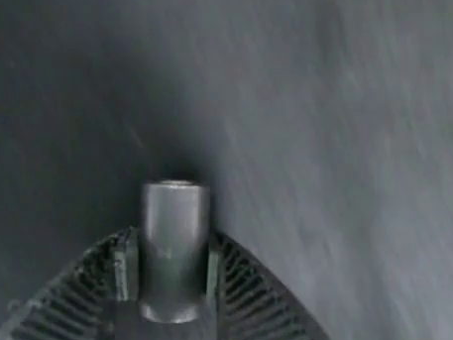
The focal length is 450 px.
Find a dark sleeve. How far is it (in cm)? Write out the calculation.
Pixel: (173, 237)
Endpoints: (171, 323), (177, 181)
Size in the image = √((177 - 171)² + (323 - 181)²) = 142 px
Real size ≈ 4.1 cm
Distance = focal length × real size / size in the image = 450 × 4.1 / 142 = 13.0 cm
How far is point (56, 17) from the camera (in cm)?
13.9
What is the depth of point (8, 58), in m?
0.145
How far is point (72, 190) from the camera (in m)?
0.149
